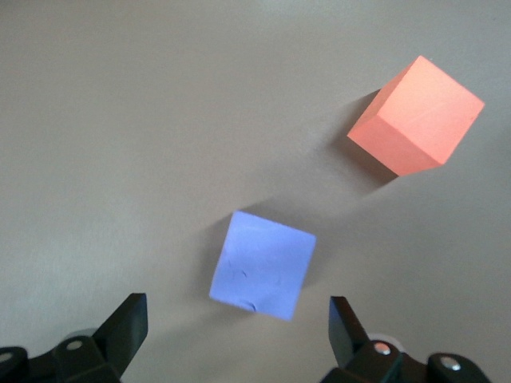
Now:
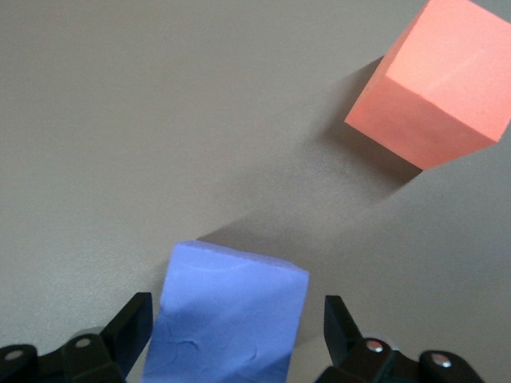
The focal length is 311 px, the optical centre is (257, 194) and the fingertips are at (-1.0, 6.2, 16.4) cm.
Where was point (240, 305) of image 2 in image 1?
[273, 252]
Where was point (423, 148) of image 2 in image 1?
[399, 161]
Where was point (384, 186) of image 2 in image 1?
[370, 185]
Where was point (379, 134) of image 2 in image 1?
[371, 148]
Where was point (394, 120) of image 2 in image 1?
[380, 141]
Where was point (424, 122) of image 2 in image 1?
[400, 146]
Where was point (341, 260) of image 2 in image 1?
[334, 234]
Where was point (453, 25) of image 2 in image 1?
[425, 84]
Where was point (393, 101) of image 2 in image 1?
[380, 130]
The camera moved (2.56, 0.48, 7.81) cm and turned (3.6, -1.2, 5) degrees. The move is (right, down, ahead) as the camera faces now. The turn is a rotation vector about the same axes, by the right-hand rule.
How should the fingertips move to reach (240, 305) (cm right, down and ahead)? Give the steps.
Match in image 1: (273, 252)
Lens distortion: small
With the camera's turn undone = (273, 252) rotated by (-3.6, 1.2, -5) degrees = (286, 271)
Disparity in x = 286 - 240 = 46 px
Pixels from centre = 286 - 257 = 29 px
Depth = (focal length * move right - pixels from centre * move ahead) / disparity = (311 * 2.56 - 29 * 7.81) / 46 = (796.16 - 226.49) / 46 = 569.67 / 46 = 12.4 cm
Right of the camera = (x - centre x) * depth / focal length = (240 - 257) * 12.4 / 311 = -0.7 cm
Down from the camera = (y - centre y) * depth / focal length = (305 - 194) * 12.4 / 311 = 4.4 cm
From the fingertips = (right, down, depth) - fingertips = (-0.7, 4.4, 12.4) - (-1.0, 6.2, 16.4) = (0.3, -1.8, -4.0) cm
Would closing now pinch that exact spot? no
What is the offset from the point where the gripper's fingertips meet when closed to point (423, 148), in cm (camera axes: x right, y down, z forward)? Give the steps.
Match in image 1: (399, 161)
Lens distortion: small
With the camera's turn undone = (399, 161) rotated by (-3.6, 1.2, -5) degrees = (403, 168)
Disparity in x = 403 - 423 = -20 px
Pixels from centre = 403 - 257 = 146 px
Depth = (focal length * move right - pixels from centre * move ahead) / disparity = (311 * 2.56 - 146 * 7.81) / (-20) = (796.16 - 1140.26) / (-20) = -344.1 / (-20) = 17.2 cm
Right of the camera = (x - centre x) * depth / focal length = (423 - 257) * 17.2 / 311 = 9.2 cm
Down from the camera = (y - centre y) * depth / focal length = (148 - 194) * 17.2 / 311 = -2.5 cm
From the fingertips = (right, down, depth) - fingertips = (9.2, -2.5, 17.2) - (-1.0, 6.2, 16.4) = (10.2, -8.7, 0.8) cm
Would closing now pinch that exact spot? no
